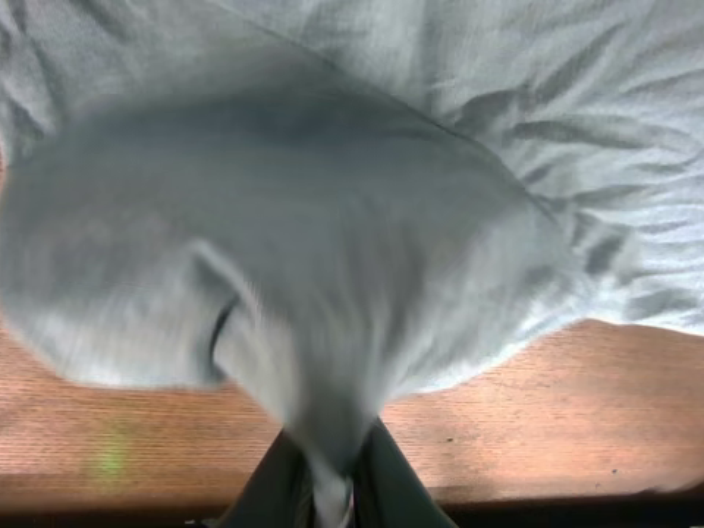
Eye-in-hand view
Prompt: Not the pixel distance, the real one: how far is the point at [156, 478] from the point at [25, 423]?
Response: About 2.4 in.

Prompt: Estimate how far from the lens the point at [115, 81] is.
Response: About 5.0 in.

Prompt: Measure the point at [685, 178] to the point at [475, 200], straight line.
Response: About 3.5 in.

